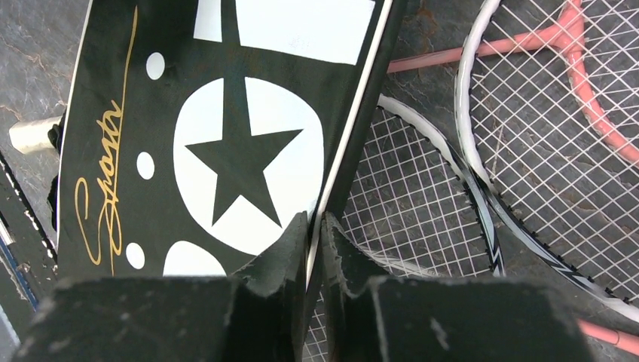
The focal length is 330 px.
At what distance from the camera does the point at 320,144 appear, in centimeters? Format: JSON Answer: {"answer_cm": 14.0}
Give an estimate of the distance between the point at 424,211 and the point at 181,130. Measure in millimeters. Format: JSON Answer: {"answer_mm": 156}
